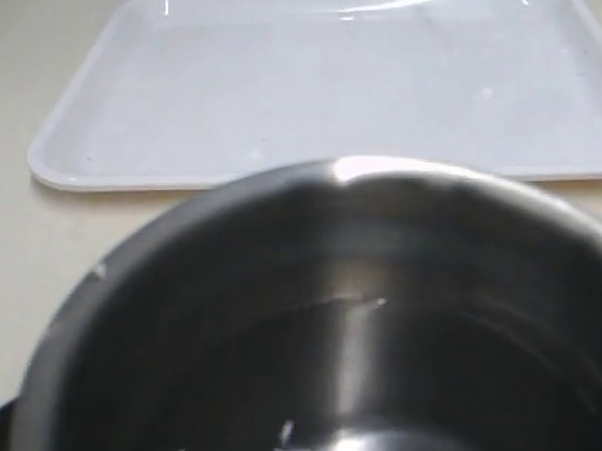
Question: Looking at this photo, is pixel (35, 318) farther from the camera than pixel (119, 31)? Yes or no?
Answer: No.

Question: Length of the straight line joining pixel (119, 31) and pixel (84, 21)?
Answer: 4.8 cm.

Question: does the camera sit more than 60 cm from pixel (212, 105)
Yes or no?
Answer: No.

